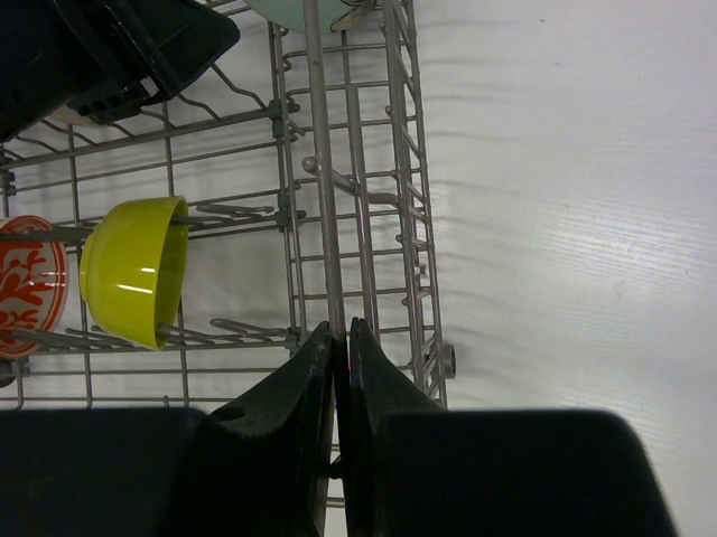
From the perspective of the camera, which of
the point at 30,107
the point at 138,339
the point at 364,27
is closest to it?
the point at 30,107

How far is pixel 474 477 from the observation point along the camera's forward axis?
31 mm

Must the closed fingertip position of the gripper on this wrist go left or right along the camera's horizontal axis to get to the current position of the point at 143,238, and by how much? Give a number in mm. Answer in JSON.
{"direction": "left", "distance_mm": 130}

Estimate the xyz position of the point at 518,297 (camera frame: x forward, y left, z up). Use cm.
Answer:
(33.5, -11.9, -1.9)

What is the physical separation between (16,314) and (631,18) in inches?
20.48

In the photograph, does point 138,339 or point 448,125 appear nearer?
point 138,339

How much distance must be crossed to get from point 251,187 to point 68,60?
0.580 ft

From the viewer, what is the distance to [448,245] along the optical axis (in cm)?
34.7

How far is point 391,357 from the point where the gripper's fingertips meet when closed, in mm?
211

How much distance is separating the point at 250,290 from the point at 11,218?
0.642ft

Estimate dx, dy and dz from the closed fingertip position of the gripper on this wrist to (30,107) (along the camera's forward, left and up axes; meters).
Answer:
(0.062, 0.154, 0.098)

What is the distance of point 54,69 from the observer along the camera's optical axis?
0.21 meters

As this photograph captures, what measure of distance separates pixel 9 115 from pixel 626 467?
0.27m

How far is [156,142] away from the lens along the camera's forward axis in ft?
1.30

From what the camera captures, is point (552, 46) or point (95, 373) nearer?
point (552, 46)

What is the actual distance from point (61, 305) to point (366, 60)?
33.3cm

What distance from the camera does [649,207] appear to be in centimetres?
30.9

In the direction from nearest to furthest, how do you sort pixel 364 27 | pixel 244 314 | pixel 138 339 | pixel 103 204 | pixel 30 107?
pixel 30 107 < pixel 138 339 < pixel 364 27 < pixel 244 314 < pixel 103 204

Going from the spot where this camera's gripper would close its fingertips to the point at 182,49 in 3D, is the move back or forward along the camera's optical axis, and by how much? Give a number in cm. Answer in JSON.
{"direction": "forward", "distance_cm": 10.4}

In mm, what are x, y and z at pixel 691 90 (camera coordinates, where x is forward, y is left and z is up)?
(298, -226, 124)

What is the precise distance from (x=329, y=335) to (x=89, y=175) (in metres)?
0.40

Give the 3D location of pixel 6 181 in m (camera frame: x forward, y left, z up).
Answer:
(0.425, 0.345, 0.088)

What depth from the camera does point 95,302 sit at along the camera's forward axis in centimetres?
28.4

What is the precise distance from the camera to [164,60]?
0.24 m

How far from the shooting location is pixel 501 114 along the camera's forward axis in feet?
1.09

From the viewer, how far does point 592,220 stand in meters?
0.32
